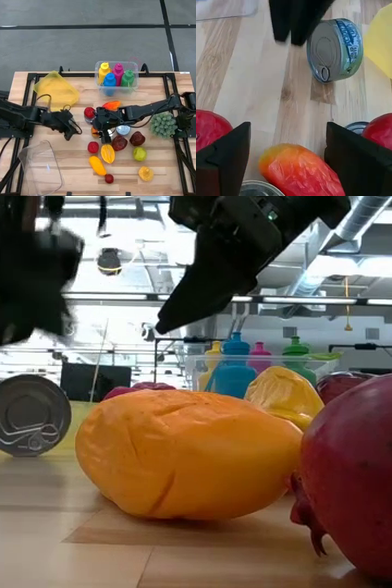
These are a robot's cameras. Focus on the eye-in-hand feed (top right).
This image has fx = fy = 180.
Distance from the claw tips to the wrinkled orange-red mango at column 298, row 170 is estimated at 83 millimetres.
